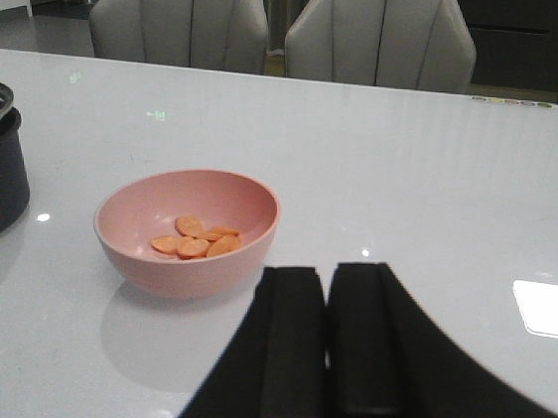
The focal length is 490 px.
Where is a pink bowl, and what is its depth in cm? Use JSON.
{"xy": [140, 213], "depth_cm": 39.2}
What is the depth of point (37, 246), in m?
0.41
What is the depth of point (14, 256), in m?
0.40
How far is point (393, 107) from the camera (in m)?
0.80
